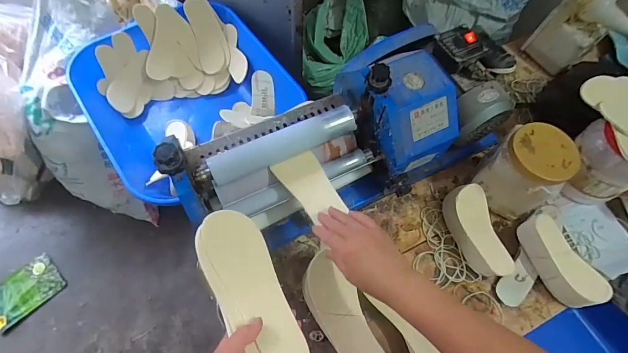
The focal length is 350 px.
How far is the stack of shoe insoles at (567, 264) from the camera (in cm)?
65.9
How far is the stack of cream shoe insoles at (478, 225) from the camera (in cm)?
68.3
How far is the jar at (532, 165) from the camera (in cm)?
68.8
